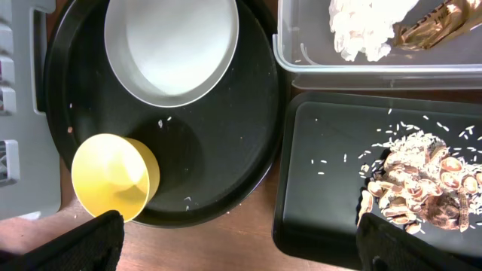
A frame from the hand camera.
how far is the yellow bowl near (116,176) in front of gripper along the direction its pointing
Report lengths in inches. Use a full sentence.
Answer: Along the tool axis, the yellow bowl near (116,176) sits beyond the tool tip by 9 in.
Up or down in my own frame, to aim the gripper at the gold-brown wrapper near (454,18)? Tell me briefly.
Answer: Move the gripper up.
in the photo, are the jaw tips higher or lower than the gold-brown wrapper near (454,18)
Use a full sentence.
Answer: In the photo, the jaw tips appear lower than the gold-brown wrapper near (454,18).
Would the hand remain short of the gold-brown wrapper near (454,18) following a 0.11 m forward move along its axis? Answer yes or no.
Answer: Yes.
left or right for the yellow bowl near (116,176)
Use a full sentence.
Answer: To grasp the yellow bowl near (116,176), the jaws have to slide left.
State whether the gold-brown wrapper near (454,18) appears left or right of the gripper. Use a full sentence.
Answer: Aligning the TCP with the gold-brown wrapper near (454,18) requires a shift to the right.
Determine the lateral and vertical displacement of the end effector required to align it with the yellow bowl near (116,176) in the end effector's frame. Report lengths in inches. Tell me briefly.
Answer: Move 7 in to the left and 5 in down.
